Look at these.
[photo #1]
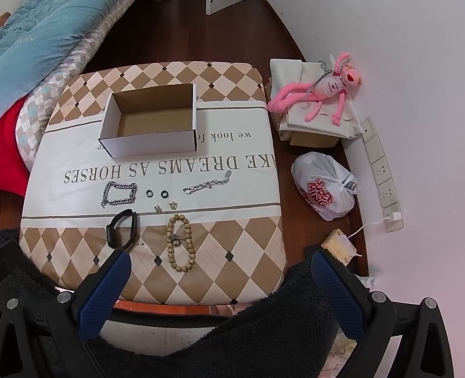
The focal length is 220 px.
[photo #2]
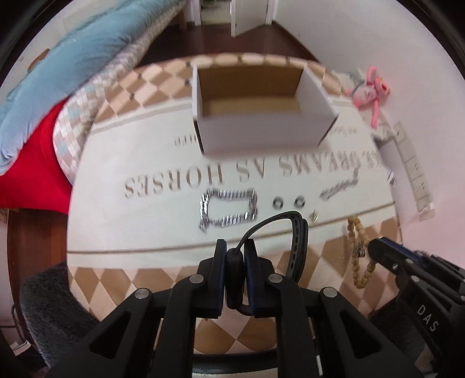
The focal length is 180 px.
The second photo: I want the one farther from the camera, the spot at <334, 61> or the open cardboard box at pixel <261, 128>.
the spot at <334, 61>
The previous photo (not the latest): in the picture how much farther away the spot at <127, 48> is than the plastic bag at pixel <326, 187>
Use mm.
449 millimetres
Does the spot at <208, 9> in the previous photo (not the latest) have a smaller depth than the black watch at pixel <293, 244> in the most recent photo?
no
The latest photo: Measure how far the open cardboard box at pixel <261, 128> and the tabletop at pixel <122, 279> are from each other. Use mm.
264 millimetres
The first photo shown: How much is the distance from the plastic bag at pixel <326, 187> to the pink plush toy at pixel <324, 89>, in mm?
427 millimetres
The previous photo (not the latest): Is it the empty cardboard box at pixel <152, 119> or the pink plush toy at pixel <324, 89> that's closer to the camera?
the empty cardboard box
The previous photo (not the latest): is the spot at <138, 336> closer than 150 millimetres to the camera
no
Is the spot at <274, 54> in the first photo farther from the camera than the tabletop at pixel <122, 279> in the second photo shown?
yes
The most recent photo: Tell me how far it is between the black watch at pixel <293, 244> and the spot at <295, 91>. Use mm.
283 millimetres
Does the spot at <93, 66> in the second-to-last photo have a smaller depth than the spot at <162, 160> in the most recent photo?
no
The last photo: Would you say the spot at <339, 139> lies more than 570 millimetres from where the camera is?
no
